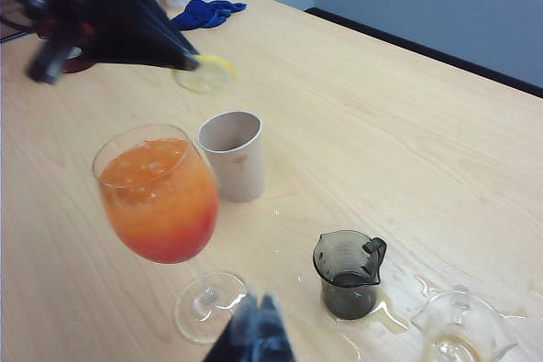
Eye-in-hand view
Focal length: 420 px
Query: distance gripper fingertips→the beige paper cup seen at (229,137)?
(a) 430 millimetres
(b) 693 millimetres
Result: a
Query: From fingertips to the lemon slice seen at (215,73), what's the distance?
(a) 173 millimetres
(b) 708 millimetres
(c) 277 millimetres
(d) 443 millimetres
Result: c
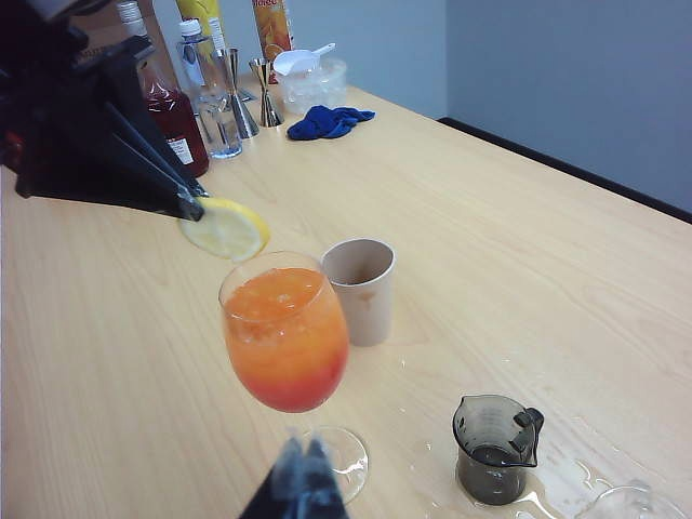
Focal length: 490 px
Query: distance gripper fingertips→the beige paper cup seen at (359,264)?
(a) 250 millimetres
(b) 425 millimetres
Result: b
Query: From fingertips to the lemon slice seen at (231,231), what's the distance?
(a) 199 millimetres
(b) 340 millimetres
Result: a
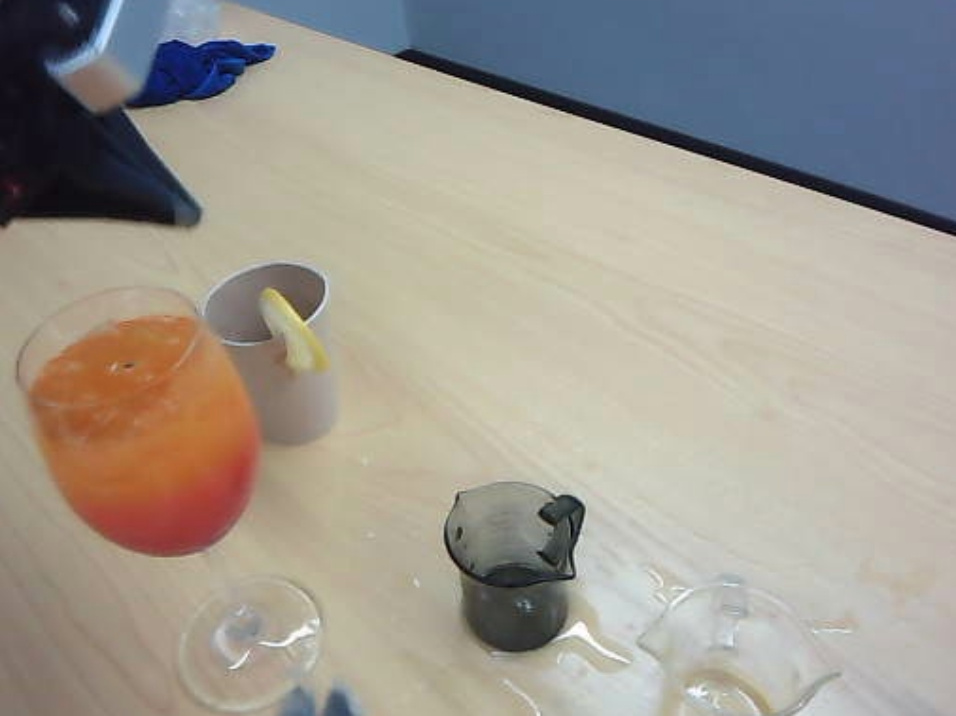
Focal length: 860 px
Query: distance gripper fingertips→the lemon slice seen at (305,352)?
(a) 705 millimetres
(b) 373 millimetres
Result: b
